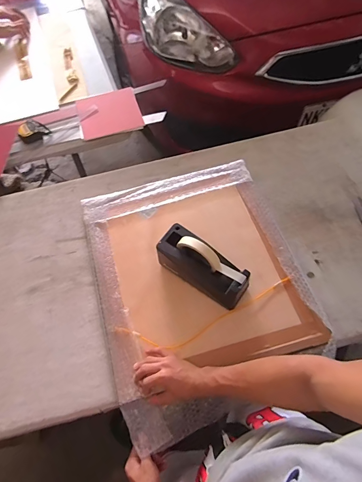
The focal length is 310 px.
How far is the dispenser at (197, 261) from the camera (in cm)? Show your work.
Endpoints: (160, 239), (243, 295)
Real size ≈ 21.9 cm
Size in pixels = √((243 - 160)² + (295 - 239)²) = 100 px
Distance = focal length × real size / size in pixels = 310 × 21.9 / 100 = 67.9 cm
